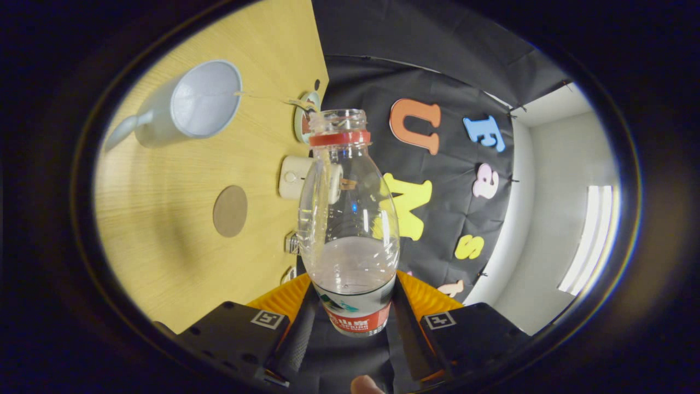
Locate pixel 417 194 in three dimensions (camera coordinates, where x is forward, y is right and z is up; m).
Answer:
(0.918, 0.331, 0.056)

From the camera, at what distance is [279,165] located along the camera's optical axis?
472 millimetres

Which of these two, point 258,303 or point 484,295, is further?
point 484,295

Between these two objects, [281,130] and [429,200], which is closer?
[281,130]

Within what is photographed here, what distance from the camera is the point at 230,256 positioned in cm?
27.3

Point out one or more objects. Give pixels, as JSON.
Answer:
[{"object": "desk", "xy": [163, 219]}]

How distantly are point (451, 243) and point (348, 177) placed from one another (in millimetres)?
1169

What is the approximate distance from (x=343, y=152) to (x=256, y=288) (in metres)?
0.467

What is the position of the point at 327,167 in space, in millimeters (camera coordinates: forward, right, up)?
(88, -14, 21)

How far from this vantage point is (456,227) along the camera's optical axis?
100.9 centimetres

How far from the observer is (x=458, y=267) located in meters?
1.071

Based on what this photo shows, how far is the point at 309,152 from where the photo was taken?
73.6cm

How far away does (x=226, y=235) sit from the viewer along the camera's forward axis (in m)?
0.263

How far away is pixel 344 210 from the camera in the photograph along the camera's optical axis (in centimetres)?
8.8

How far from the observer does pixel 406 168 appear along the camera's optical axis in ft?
2.898

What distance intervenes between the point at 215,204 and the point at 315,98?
0.571 m

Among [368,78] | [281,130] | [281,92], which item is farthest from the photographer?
[368,78]

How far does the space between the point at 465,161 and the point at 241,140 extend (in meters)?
1.146
